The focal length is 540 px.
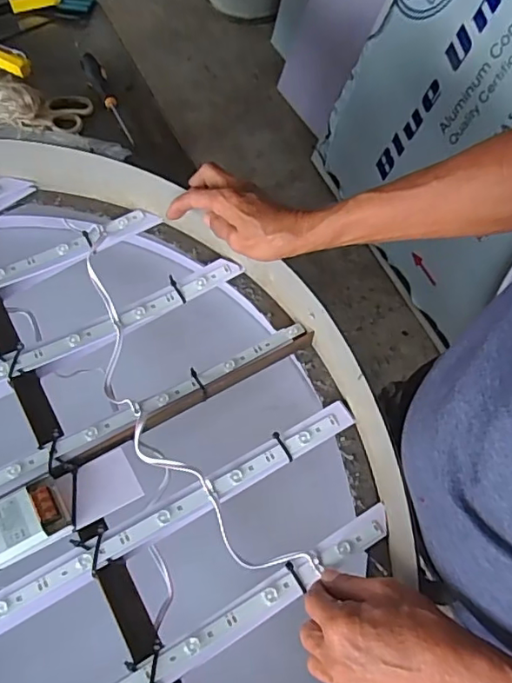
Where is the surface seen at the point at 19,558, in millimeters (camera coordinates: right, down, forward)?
(-208, 191, 442)

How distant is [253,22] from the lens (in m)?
2.171

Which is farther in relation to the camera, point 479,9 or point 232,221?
point 479,9

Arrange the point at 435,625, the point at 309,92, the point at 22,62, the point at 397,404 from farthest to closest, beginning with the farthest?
the point at 309,92, the point at 22,62, the point at 397,404, the point at 435,625

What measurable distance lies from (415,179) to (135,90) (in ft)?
1.872

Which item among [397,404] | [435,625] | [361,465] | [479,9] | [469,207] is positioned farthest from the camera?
[479,9]

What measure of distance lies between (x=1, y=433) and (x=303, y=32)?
5.528 ft

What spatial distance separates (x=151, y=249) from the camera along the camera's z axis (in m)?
0.727

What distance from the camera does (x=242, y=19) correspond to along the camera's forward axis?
2.160 m

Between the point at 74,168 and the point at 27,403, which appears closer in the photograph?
the point at 27,403

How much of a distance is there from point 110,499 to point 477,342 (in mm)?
334

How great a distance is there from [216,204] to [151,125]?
392 millimetres

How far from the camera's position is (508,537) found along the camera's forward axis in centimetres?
33.6

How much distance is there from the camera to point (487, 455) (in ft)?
1.084

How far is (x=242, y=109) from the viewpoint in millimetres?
1978

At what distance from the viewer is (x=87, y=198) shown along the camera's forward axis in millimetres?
673

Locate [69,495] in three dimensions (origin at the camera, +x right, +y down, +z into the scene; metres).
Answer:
(-0.172, 0.143, 0.471)

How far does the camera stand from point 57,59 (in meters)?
0.880

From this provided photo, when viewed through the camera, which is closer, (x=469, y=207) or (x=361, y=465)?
(x=469, y=207)

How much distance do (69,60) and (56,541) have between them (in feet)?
2.548

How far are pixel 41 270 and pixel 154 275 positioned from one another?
0.570 feet

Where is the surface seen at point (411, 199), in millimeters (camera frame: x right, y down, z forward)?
(130, -119, 480)

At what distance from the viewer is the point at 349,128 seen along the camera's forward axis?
1.627 m
